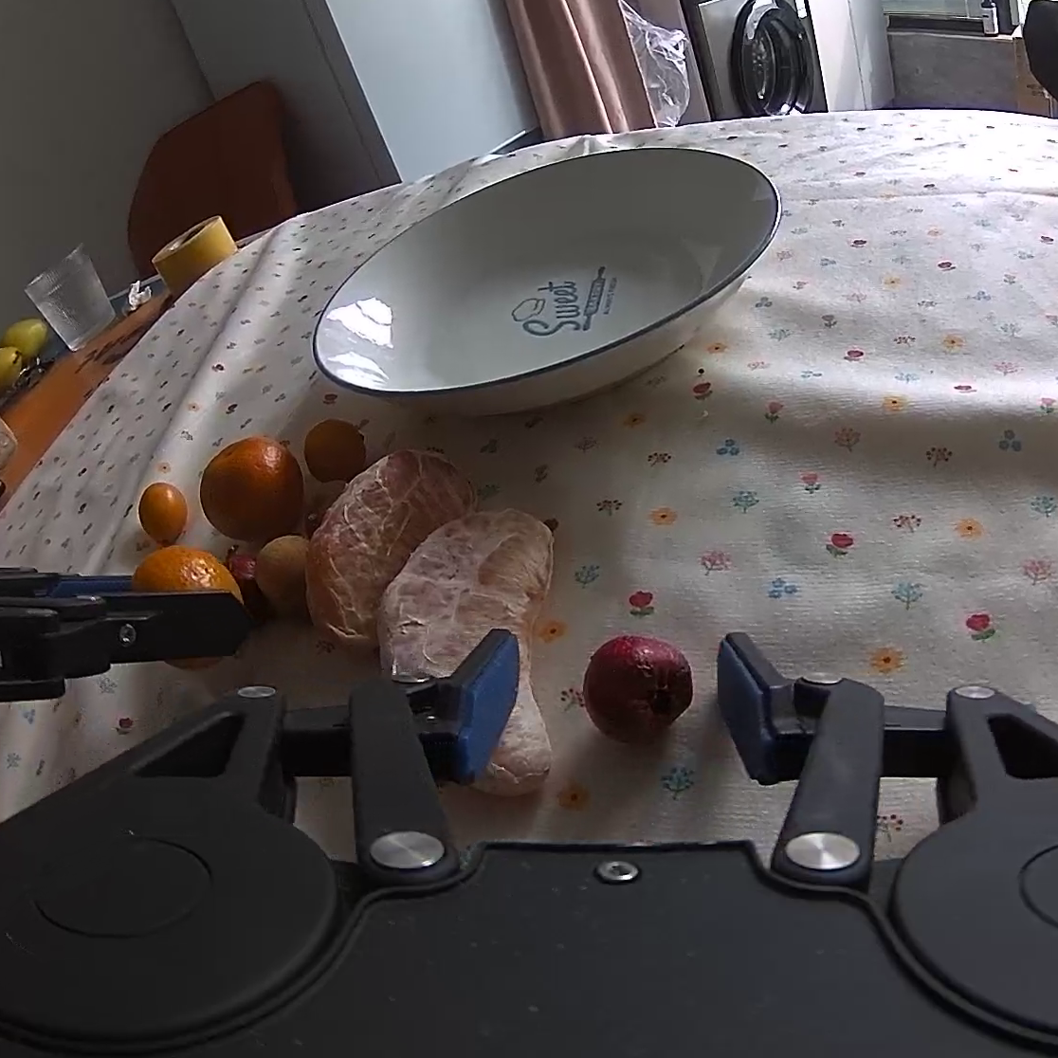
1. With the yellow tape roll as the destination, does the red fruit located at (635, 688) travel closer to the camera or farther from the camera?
Farther
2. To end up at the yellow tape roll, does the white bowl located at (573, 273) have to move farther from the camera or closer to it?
Farther
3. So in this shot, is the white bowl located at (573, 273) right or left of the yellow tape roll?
Right
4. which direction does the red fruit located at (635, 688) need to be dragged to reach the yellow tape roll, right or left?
Left
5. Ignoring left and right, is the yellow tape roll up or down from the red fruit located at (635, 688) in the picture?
Up
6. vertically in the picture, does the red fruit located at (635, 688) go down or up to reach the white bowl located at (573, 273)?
Up
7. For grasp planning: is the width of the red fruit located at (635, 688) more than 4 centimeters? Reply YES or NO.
NO
